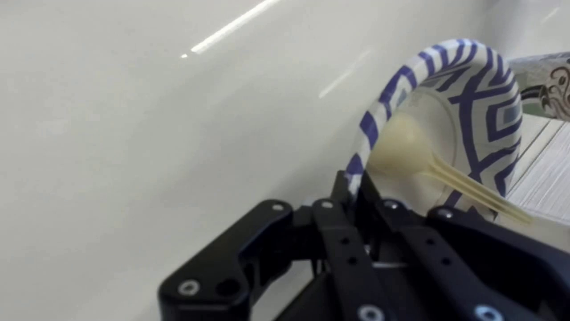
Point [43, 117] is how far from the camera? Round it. 17cm.
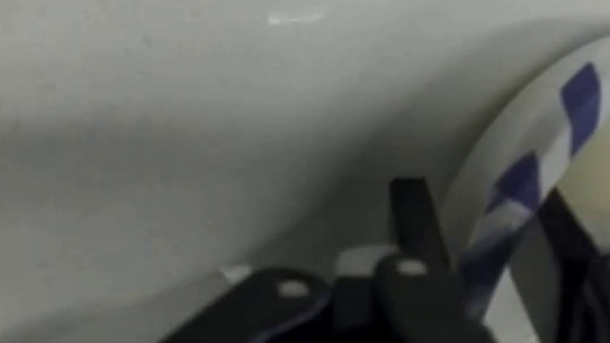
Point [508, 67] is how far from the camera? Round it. 18cm.
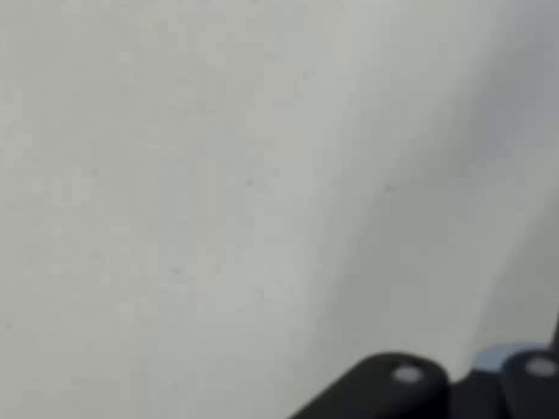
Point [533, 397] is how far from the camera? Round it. 11cm.
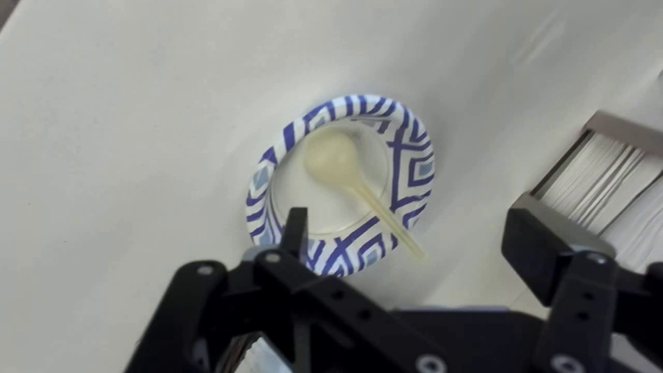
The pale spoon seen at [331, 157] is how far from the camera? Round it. 29cm.
